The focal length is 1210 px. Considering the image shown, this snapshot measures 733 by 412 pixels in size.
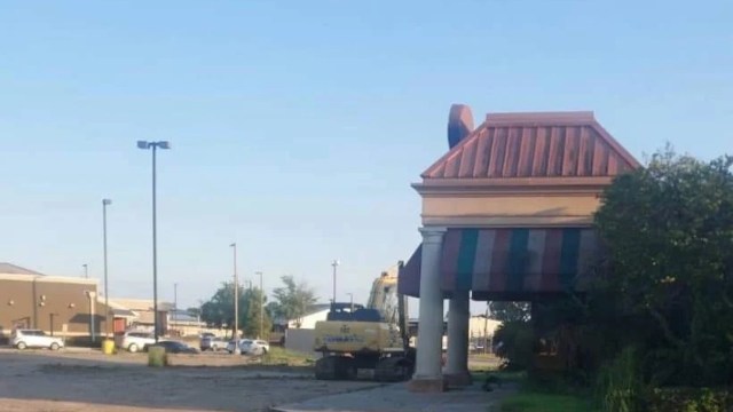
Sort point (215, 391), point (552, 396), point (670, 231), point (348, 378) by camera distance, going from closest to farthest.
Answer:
point (670, 231) < point (552, 396) < point (215, 391) < point (348, 378)

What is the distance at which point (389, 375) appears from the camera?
138ft

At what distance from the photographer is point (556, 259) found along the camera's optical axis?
28109 millimetres

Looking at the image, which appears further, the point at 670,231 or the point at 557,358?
the point at 557,358

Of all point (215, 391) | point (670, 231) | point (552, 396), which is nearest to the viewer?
point (670, 231)

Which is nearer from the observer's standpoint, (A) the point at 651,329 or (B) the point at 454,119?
(A) the point at 651,329

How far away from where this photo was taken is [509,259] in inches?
1125

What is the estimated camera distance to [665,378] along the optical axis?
2309cm

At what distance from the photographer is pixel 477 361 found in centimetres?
7162

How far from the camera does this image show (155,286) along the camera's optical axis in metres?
61.4

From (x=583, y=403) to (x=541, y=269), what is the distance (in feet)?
14.8

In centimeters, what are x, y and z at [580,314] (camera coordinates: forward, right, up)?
(2744, 485, -246)

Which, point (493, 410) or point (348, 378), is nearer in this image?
point (493, 410)

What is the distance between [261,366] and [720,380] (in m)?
34.0

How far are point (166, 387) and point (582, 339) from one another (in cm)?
1318

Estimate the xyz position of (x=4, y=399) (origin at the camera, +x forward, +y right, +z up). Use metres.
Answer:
(28.88, -8.67, -4.64)

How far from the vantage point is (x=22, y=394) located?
3119 cm

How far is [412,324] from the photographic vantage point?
47594 millimetres

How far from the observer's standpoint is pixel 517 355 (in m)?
32.8

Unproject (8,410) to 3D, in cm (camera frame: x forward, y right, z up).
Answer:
(2555, -757, -433)

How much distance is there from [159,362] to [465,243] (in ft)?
85.6

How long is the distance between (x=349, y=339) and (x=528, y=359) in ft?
45.4

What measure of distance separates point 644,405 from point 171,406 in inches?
430
